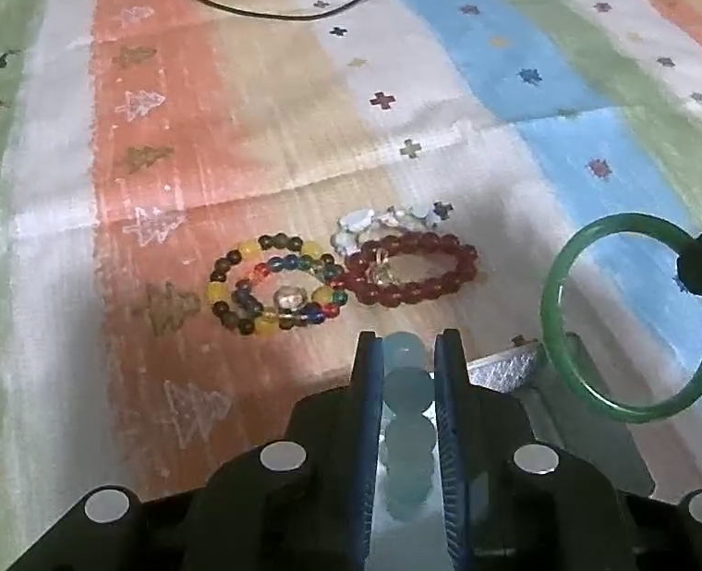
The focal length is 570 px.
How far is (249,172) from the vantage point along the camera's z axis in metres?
0.388

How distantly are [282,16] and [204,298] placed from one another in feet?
1.020

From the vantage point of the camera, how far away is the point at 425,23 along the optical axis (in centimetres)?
49.9

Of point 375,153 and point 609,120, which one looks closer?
point 375,153

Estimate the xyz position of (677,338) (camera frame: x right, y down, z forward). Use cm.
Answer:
(20.6, 3.9, 31.9)

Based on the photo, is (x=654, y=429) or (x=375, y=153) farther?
(x=375, y=153)

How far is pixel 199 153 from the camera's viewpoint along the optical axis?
0.393 m

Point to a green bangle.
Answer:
[638, 414]

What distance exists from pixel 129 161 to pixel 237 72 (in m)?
0.126

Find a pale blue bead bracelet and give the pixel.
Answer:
(405, 389)

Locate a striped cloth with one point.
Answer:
[213,121]

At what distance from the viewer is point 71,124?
0.401 m

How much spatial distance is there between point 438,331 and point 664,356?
0.144m

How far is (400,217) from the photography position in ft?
1.217

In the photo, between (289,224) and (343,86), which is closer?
(289,224)

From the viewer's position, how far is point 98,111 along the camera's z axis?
41.2 cm

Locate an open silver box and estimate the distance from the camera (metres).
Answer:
[504,372], 0.261 metres

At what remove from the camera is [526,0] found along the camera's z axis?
0.543m

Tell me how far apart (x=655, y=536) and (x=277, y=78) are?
0.443m

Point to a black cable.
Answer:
(274,16)

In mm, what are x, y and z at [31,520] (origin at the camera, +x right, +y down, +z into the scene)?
(-167, 127, 245)

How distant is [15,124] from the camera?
39.9cm
